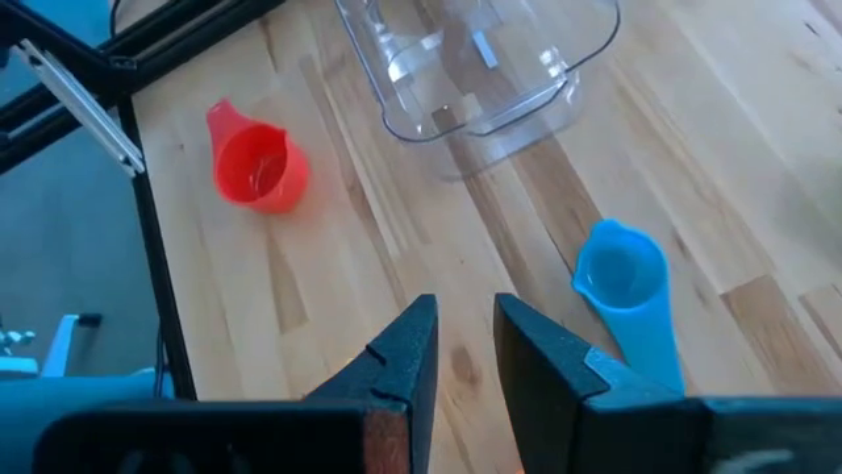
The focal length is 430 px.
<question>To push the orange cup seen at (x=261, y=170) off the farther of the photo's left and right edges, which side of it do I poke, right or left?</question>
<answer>left</answer>
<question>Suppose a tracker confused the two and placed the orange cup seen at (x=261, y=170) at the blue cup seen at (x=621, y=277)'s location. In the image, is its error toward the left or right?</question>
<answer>right</answer>
